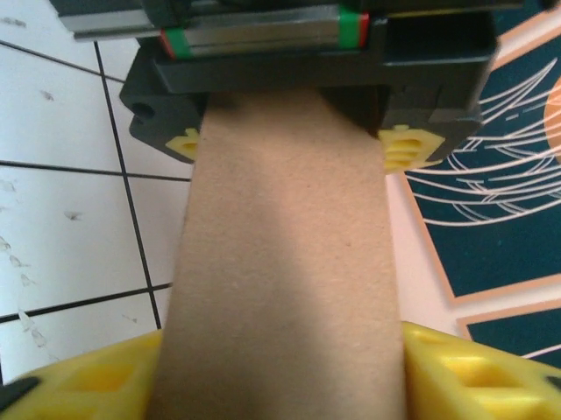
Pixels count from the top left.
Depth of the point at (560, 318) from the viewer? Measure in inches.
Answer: about 18.5 in
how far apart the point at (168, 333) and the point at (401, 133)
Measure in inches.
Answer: about 2.8 in
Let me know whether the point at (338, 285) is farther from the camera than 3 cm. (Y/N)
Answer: Y
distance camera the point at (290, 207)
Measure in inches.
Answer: about 3.1 in
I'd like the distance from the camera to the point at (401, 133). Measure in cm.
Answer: about 8.6 cm
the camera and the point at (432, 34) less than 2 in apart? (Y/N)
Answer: N
